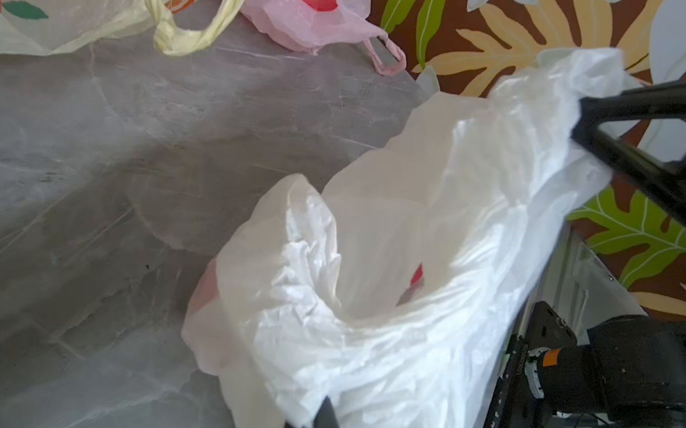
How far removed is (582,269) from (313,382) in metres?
0.627

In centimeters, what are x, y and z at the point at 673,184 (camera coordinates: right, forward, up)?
(16.1, 18.6, 1.3)

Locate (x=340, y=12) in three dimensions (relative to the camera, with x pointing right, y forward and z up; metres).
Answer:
(-0.005, 0.387, 0.210)

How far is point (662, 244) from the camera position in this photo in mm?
571

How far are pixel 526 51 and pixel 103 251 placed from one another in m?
0.588

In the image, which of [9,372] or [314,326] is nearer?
[314,326]

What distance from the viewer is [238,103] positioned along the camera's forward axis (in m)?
0.368

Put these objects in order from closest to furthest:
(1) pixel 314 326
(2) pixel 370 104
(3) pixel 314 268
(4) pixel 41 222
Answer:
1. (1) pixel 314 326
2. (3) pixel 314 268
3. (4) pixel 41 222
4. (2) pixel 370 104

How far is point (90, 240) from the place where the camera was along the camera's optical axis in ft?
0.784

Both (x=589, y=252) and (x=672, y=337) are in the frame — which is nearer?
(x=672, y=337)

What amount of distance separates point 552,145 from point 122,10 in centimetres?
29.8

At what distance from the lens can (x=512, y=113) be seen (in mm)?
172

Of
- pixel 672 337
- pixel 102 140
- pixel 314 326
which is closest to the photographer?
pixel 314 326

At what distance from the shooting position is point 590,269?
0.590 meters

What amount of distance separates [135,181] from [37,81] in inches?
4.45

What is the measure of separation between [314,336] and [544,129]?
0.143 m

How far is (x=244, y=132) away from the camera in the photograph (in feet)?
1.167

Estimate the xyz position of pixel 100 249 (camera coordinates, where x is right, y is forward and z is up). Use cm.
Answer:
(-18.5, 24.0, -2.6)

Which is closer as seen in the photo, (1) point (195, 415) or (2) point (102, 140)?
(1) point (195, 415)

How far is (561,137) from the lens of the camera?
0.174 meters

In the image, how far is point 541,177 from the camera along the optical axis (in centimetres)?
16.1

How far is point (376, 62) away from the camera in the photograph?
53.0 centimetres

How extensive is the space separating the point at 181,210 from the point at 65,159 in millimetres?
95
